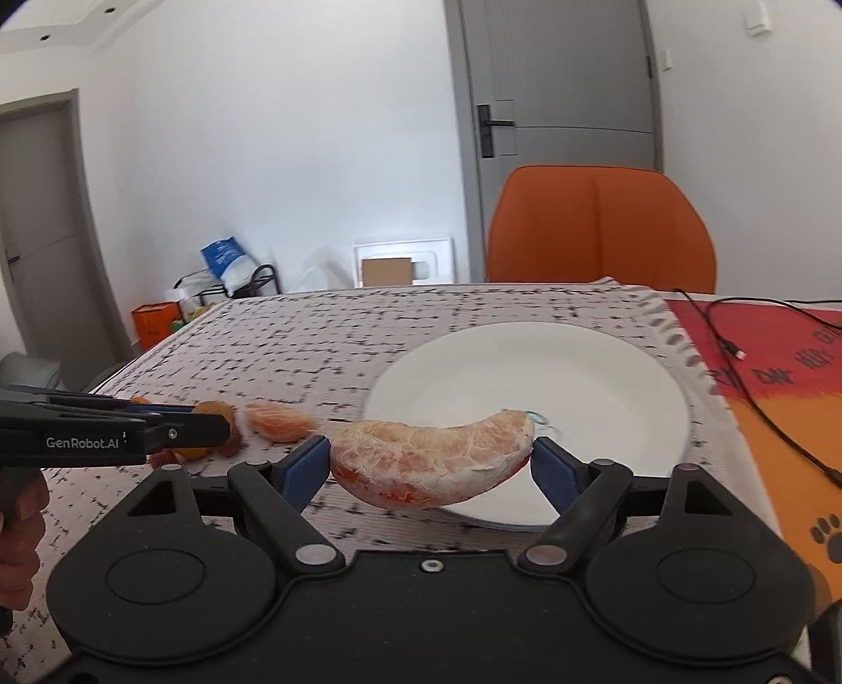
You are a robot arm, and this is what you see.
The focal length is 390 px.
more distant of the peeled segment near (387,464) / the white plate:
white plate
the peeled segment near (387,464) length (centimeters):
7
